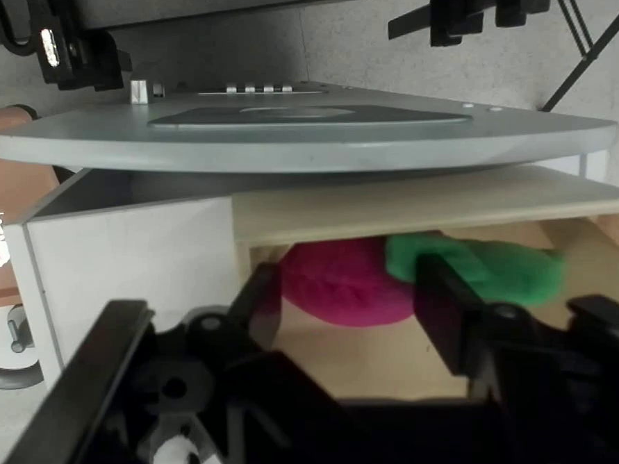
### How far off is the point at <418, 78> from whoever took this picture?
It's 100.5 cm away.

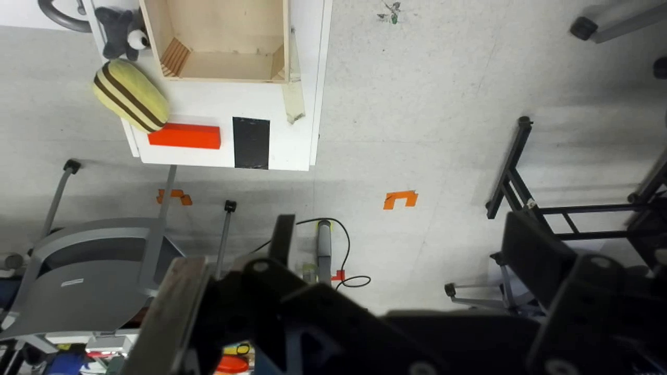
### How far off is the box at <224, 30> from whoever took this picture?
It's 41.5 cm away.

